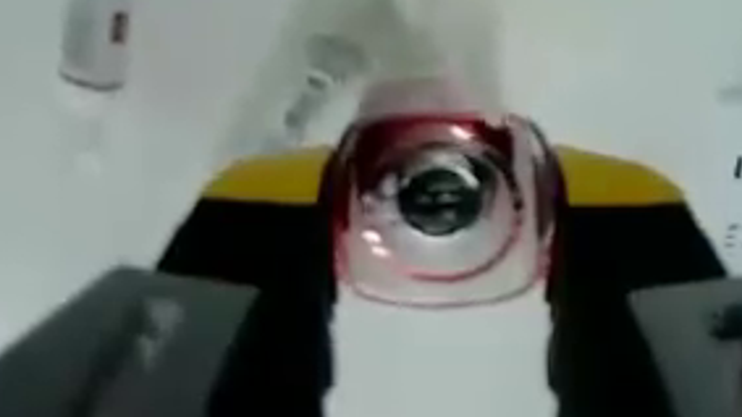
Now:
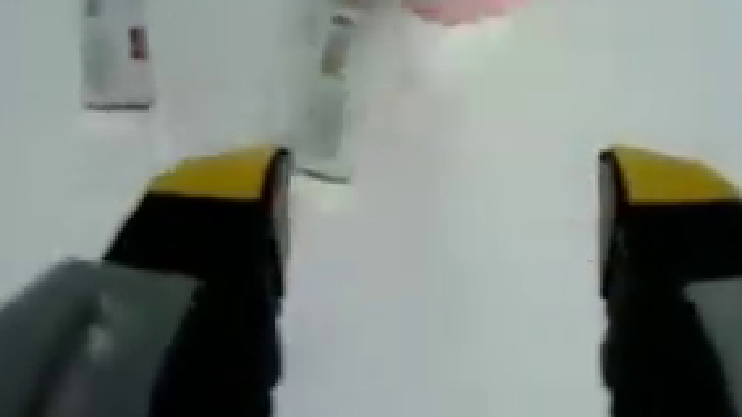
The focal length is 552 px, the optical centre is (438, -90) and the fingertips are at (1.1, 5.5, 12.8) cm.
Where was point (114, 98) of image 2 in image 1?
[87, 75]
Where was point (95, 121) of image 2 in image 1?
[67, 93]
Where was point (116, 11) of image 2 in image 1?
out of view
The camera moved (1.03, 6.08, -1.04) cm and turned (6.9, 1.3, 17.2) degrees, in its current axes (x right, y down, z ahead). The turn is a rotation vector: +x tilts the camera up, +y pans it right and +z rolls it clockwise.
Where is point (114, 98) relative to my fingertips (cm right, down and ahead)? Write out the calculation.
Same point in image 1: (87, 75)
Lens distortion: too large to triangulate
Depth ≈ 19.8 cm
Right of the camera ≈ -14.0 cm
Down from the camera ≈ 8.1 cm
From the fingertips = (right, down, depth) − fingertips = (-14.0, 8.1, 19.8) − (1.1, 5.5, 12.8) = (-15.1, 2.6, 7.0) cm
Would closing now pinch that exact spot? no
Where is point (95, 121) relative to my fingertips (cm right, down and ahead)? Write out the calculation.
Same point in image 1: (67, 93)
Lens distortion: too large to triangulate
Depth ≈ 22.1 cm
Right of the camera ≈ -17.1 cm
Down from the camera ≈ 10.6 cm
From the fingertips = (right, down, depth) − fingertips = (-17.1, 10.6, 22.1) − (1.1, 5.5, 12.8) = (-18.2, 5.1, 9.3) cm
Would closing now pinch that exact spot? no
